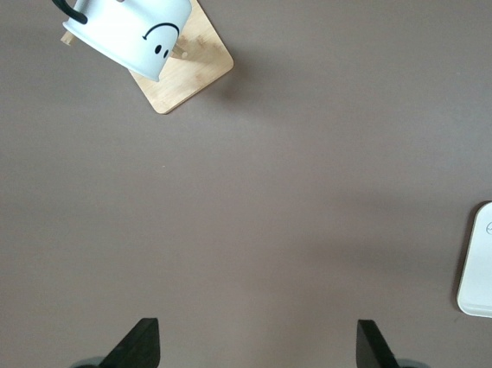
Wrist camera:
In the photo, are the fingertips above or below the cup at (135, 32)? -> Below.
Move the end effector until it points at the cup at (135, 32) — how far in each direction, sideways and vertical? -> 12.1 cm to the left; 21.2 cm up.
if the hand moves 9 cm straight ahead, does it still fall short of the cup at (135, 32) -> Yes.
